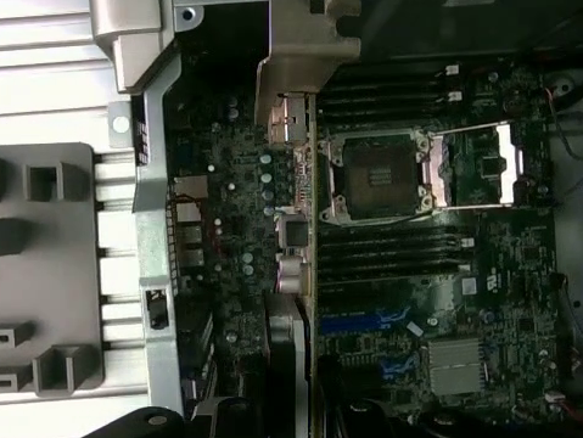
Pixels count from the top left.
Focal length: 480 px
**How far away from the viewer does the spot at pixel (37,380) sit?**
Approx. 349 millimetres

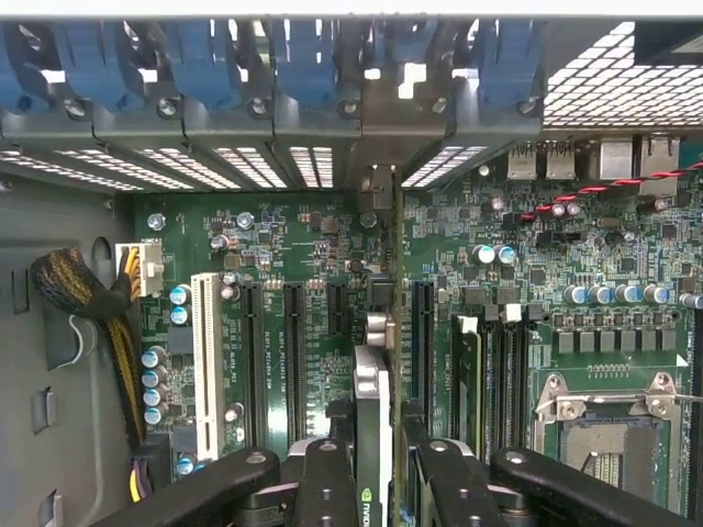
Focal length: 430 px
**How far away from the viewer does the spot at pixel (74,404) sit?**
Approx. 166 millimetres

